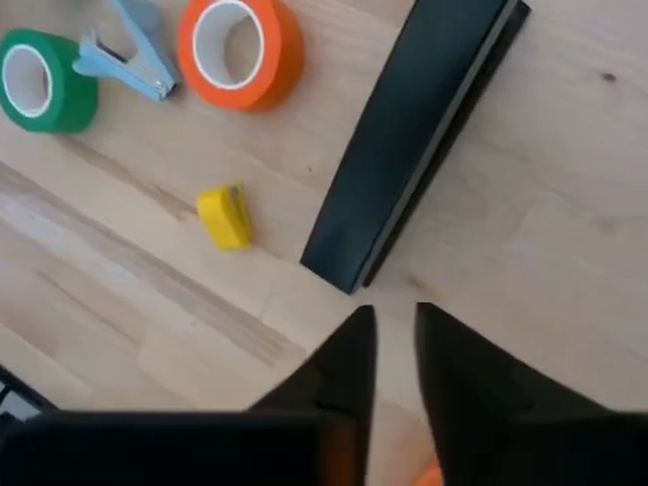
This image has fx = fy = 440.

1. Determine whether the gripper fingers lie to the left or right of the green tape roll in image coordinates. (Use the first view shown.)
right
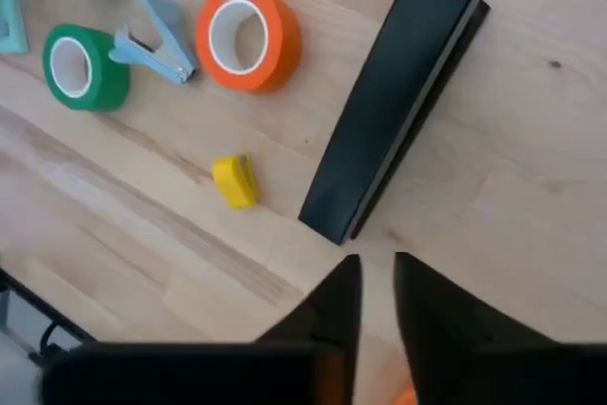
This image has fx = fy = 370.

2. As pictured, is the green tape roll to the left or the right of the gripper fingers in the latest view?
left
